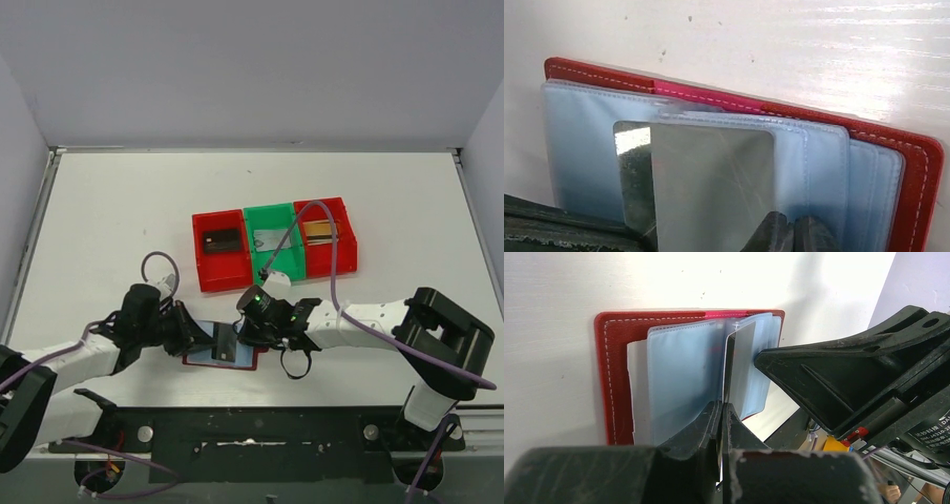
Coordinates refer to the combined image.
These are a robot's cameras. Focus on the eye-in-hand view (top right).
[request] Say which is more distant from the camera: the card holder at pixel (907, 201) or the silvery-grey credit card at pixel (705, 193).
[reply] The silvery-grey credit card is further away.
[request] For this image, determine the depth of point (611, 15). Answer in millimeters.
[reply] 178 mm or so.
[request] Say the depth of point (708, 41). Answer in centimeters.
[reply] It's 15.7 cm away.
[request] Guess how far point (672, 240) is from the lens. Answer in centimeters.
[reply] Roughly 17.0 cm from the viewpoint.
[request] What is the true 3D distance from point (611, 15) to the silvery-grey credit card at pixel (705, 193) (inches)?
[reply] Estimated: 2.9 in.
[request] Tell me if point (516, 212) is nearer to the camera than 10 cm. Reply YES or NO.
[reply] NO
